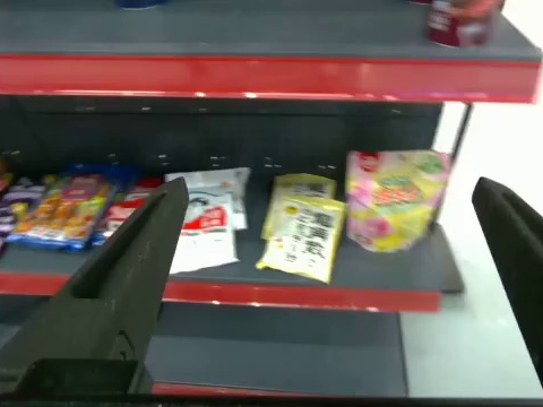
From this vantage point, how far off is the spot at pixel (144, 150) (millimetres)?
858
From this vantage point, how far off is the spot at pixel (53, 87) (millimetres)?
406
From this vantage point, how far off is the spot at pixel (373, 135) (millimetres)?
745
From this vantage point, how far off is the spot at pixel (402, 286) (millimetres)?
643
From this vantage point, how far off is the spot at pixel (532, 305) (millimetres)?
88
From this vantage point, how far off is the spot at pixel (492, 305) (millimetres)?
1074
